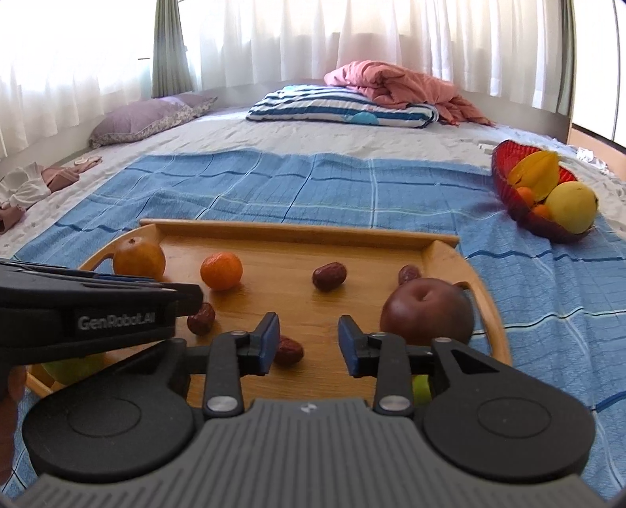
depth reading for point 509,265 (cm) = 27.3
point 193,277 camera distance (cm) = 26.9
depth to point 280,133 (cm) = 83.0
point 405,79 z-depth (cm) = 86.9
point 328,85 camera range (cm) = 115.5
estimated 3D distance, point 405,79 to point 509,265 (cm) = 87.1
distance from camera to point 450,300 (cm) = 17.2
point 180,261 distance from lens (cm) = 29.0
